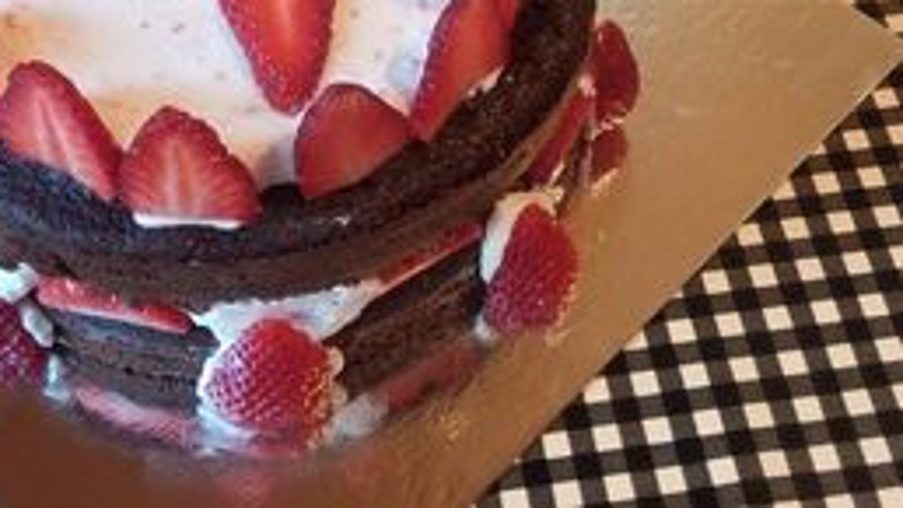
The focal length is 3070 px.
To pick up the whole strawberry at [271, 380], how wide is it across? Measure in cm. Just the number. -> 3.3
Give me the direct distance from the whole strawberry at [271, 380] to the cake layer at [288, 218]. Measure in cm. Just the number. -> 5.6
